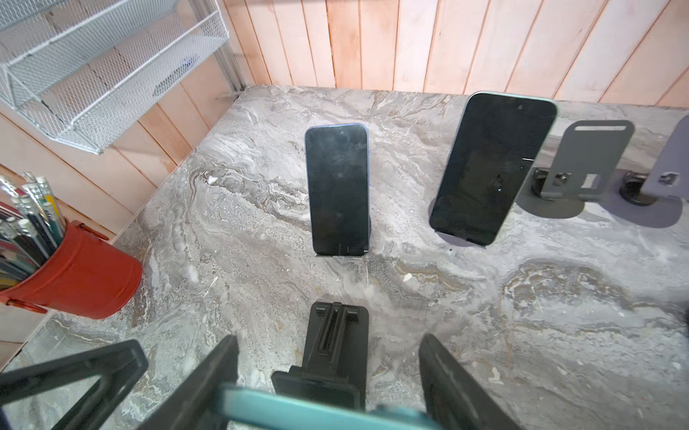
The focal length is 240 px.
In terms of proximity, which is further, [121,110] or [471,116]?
[121,110]

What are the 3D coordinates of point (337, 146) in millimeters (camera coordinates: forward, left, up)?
(274, -8, 70)

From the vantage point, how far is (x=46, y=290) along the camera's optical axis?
0.278 m

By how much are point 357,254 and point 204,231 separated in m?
0.267

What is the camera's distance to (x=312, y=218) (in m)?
0.302

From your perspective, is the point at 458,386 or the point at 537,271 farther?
the point at 537,271

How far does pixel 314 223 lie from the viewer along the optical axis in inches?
11.92

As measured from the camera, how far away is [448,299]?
0.934 feet

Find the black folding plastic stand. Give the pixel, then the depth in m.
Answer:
[334, 354], 0.216 m

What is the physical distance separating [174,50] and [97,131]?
0.192 meters

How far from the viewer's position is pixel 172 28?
1.579 feet

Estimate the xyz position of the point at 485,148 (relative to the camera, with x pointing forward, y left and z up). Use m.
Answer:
(0.242, -0.157, 0.060)

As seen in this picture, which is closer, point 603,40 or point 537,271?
point 537,271

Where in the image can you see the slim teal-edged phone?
(298, 409)

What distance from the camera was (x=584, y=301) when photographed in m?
0.260

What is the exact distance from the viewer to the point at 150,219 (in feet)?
1.447

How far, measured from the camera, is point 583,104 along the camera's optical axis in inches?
15.96

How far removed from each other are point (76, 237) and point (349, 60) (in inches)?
21.60

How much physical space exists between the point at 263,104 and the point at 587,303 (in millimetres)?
637
